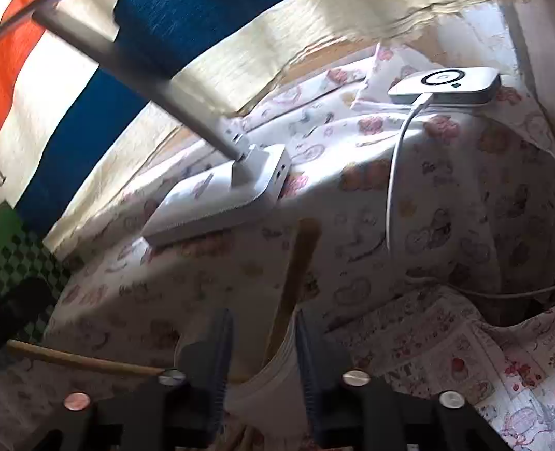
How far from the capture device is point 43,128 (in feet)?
0.868

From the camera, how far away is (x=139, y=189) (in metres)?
0.321

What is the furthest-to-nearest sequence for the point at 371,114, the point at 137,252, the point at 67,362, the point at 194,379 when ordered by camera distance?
the point at 137,252
the point at 371,114
the point at 67,362
the point at 194,379

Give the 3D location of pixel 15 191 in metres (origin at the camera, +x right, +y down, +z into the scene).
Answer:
(-0.332, -0.047, 0.301)

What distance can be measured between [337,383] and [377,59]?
0.295 m

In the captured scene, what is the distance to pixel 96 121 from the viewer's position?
0.893 ft

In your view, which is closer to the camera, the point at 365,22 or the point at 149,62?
the point at 365,22

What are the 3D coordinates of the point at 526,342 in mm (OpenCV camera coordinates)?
(200, 90, 183)

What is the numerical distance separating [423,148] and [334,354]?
183mm

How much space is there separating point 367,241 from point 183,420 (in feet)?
0.673

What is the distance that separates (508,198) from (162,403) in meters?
0.318

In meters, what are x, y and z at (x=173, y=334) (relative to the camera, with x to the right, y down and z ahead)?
(-0.094, 0.100, 0.268)

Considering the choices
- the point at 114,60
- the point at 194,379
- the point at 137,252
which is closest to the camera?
the point at 194,379

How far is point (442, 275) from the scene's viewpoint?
276mm

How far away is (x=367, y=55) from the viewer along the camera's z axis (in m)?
0.308

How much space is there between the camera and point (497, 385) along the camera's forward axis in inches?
6.51

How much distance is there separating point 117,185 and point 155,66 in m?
0.158

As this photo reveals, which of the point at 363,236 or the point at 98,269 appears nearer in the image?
the point at 363,236

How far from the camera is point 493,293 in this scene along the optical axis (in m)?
0.266

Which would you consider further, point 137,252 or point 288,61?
point 137,252

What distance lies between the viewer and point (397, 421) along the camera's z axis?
0.192 ft

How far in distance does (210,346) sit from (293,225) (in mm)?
143

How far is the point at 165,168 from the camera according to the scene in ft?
1.045
